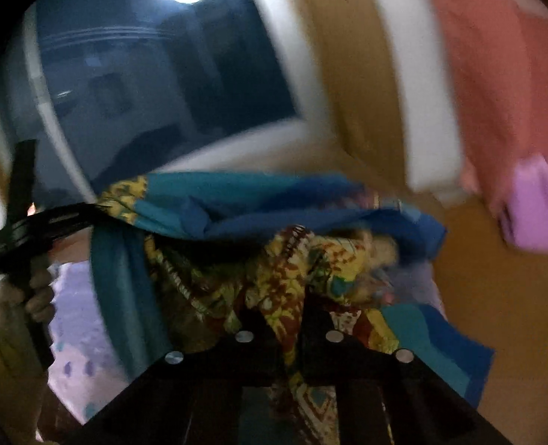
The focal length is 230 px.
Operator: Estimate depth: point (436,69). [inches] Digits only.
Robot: 8.6
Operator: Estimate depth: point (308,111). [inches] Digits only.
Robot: 15.0
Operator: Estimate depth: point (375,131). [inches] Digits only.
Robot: 11.3
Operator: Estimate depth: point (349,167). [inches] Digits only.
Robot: 12.7
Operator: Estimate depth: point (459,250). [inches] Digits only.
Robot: 8.6
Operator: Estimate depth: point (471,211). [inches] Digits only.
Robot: 10.0
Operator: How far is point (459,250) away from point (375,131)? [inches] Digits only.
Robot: 7.9
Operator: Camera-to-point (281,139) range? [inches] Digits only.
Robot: 16.6
